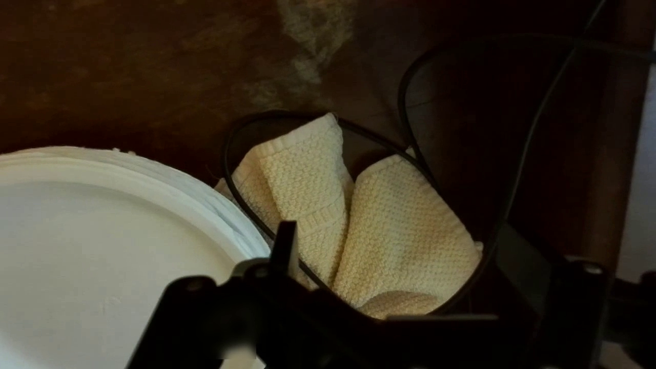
Along the camera's viewing axis, the towel @ (404, 225) is 29 cm out.
The point at (631, 197) has a depth from the camera of 19 cm.
The camera is separated from the point at (144, 28) by 23 cm.
